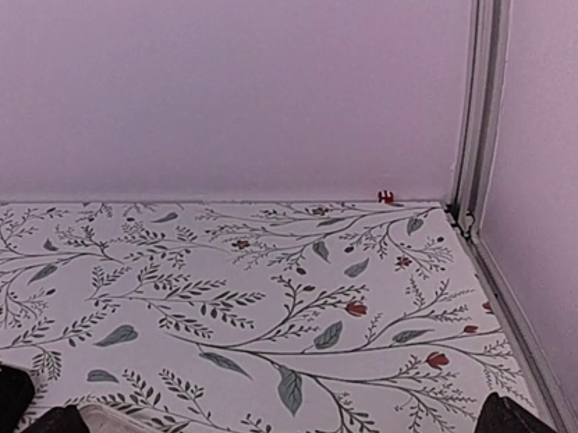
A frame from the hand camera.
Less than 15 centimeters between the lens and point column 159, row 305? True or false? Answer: False.
